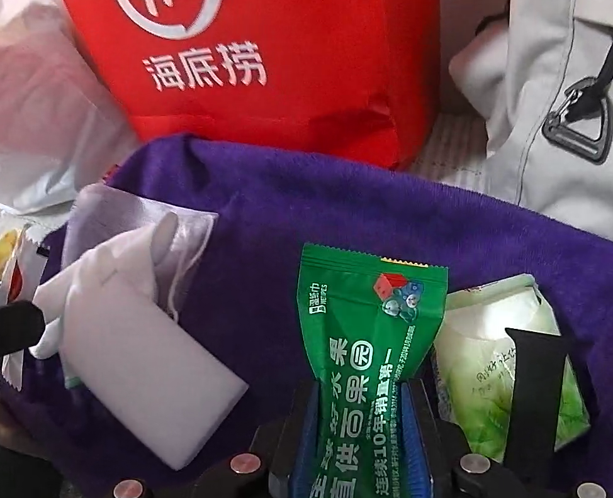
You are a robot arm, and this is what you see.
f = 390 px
Between the purple towel at (x=478, y=241) and the white glove at (x=113, y=279), the distance is 0.176m.
The black strap at (x=532, y=392) lies at a distance from the point at (x=95, y=235) of about 0.258m.
The camera depth at the green wet-wipe packet at (x=368, y=367) is 0.118m.
The z-distance from the camera to the white glove at (x=113, y=279) is 0.164m.
distance from the green wet-wipe packet at (x=368, y=367) to the white sponge block at (x=151, y=367) is roughly 0.093m
Along the camera's viewing axis, the purple towel at (x=478, y=241) is 0.178m out.
Ranking the black strap at (x=532, y=392) and the point at (x=103, y=198) by depth, the farther comes out as the point at (x=103, y=198).
